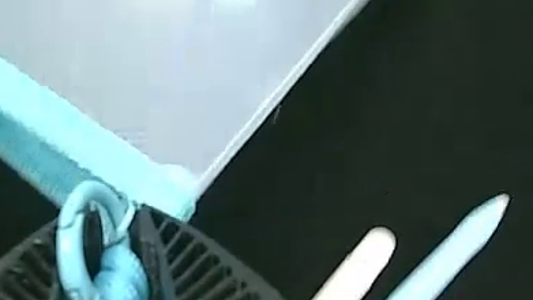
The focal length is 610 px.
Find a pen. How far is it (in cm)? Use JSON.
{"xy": [436, 266], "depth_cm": 23.9}
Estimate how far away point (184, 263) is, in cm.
11.6
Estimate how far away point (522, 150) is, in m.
0.26
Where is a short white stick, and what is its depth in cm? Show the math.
Position in the image: (348, 281)
Opposite edges: (336, 269), (366, 292)
Size in pixels = √((366 − 336)² + (292 − 269)²) = 38 px
True size ≈ 1.4 cm
Distance = focal length × true size / size in pixels = 610 × 1.4 / 38 = 22.5 cm
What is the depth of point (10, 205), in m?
0.22
